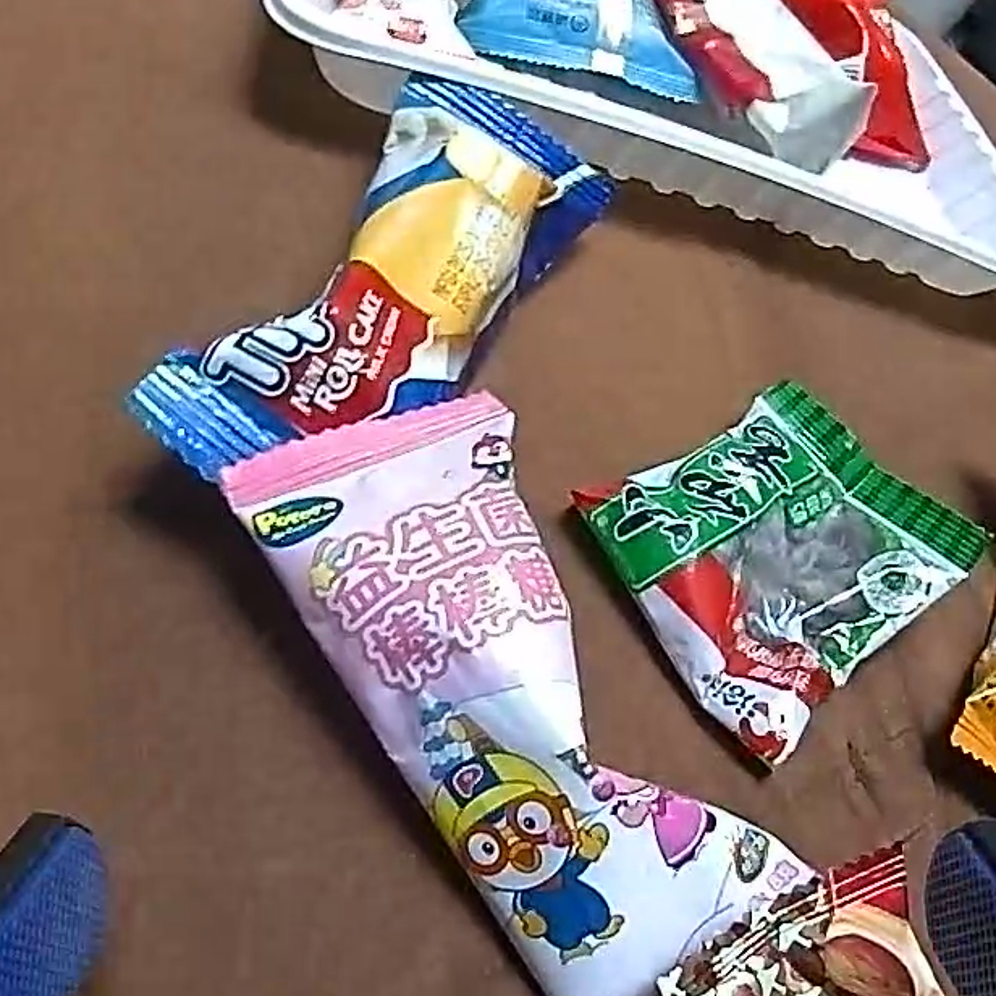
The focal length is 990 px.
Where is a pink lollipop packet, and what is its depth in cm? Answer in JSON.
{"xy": [458, 705], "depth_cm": 16.2}
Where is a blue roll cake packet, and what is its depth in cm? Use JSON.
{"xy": [385, 285], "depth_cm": 19.2}
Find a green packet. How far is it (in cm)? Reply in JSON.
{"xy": [773, 568], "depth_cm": 21.9}
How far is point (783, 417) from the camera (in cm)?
24.4
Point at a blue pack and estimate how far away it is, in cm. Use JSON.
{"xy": [563, 18], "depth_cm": 31.3}
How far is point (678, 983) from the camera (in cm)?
15.0
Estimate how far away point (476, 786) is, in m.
0.161
